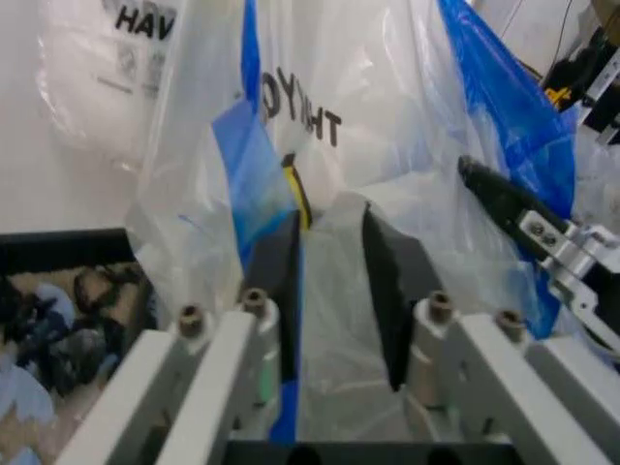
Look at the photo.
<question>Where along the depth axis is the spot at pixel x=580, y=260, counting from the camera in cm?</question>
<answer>~17.2 centimeters</answer>
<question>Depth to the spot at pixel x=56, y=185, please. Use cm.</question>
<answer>~38.3 centimeters</answer>
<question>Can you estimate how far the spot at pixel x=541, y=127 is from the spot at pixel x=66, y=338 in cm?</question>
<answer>~48.7 centimeters</answer>
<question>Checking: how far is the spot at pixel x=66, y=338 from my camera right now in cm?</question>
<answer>~37.4 centimeters</answer>
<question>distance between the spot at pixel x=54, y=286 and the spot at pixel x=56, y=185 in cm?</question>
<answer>~10.2 centimeters</answer>
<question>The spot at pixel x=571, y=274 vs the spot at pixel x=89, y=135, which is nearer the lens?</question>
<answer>The spot at pixel x=571, y=274</answer>
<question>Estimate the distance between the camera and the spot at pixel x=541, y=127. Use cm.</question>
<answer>~18.5 centimeters</answer>
